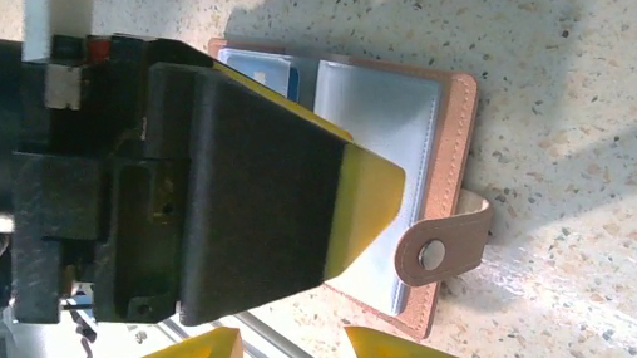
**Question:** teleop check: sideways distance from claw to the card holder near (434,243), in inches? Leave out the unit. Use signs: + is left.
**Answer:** -1.7

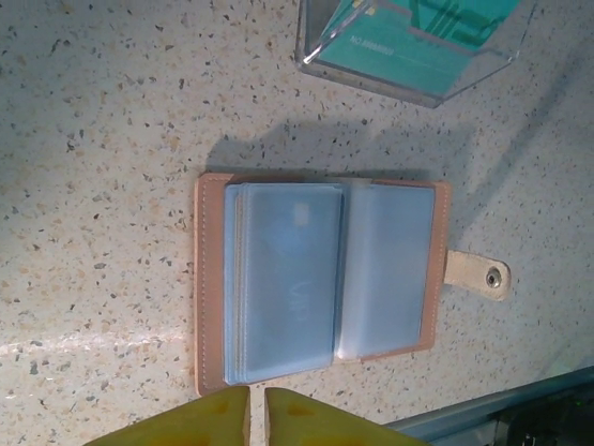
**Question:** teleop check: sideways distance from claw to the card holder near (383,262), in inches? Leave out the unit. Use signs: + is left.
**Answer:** -2.8

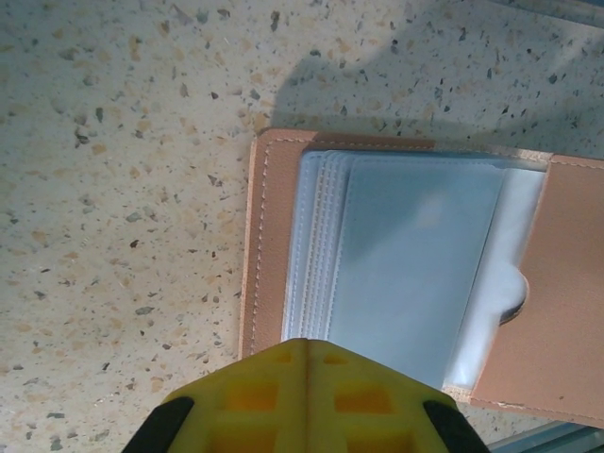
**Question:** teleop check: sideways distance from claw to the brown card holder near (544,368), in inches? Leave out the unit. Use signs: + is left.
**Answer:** -3.7

